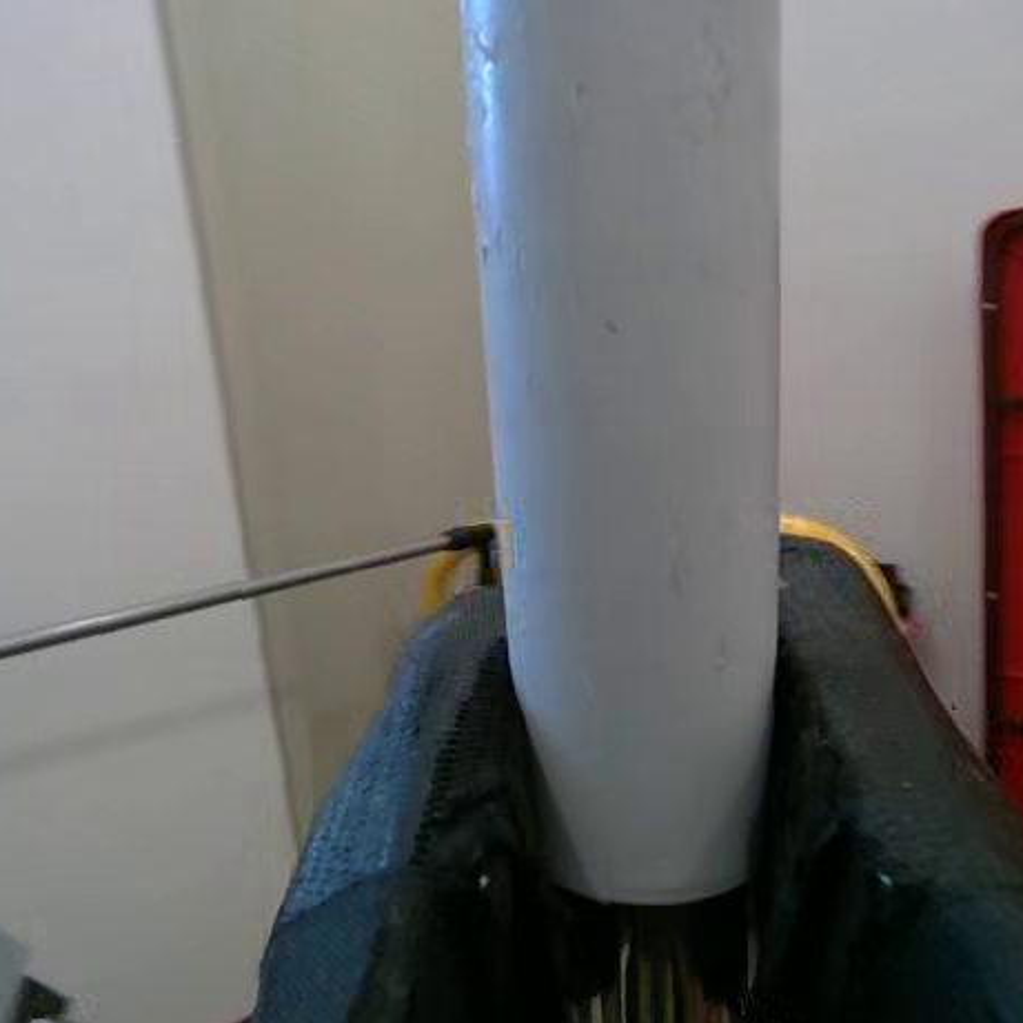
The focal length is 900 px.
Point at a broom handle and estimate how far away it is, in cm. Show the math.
Location: (635, 424)
Edge pixels: (493, 451), (777, 451)
Span in pixels = 777 - 493 = 284 px
Physical span ≈ 2.1 cm
Depth = focal length · physical span / span in pixels = 900 · 2.1 / 284 = 6.7 cm
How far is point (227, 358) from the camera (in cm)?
103.4
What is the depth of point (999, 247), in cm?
102.9
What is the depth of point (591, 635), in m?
0.065
